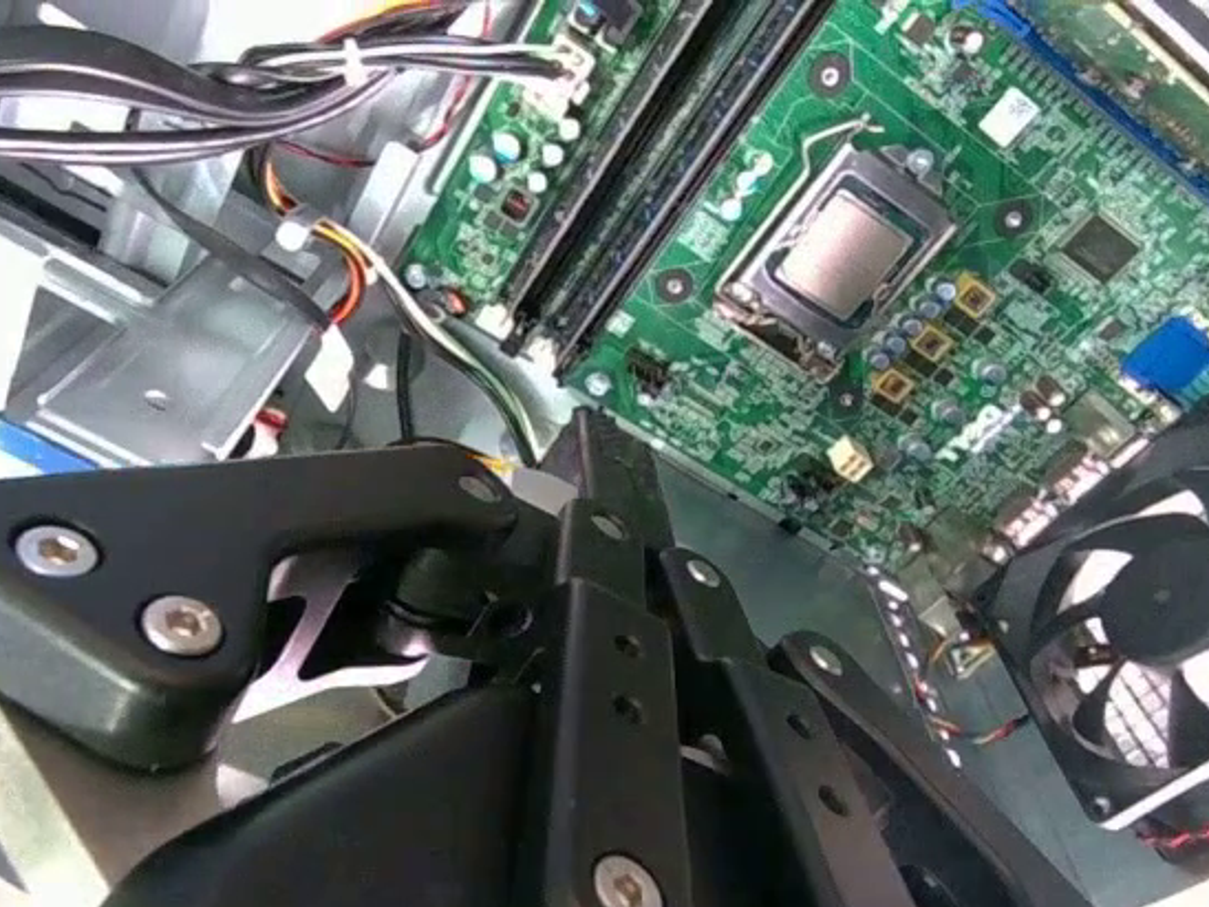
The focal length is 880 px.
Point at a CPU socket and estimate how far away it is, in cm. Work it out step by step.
Location: (852, 237)
Opposite edges: (783, 203), (890, 298)
Apparent span = √((890 - 783)² + (298 - 203)²) = 143 px
Real span ≈ 4.7 cm
Distance = focal length × real span / apparent span = 880 × 4.7 / 143 = 28.9 cm
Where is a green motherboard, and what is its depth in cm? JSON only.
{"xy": [885, 310], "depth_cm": 28.6}
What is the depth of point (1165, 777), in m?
0.209
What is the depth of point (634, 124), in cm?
25.9
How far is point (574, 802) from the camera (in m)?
0.071
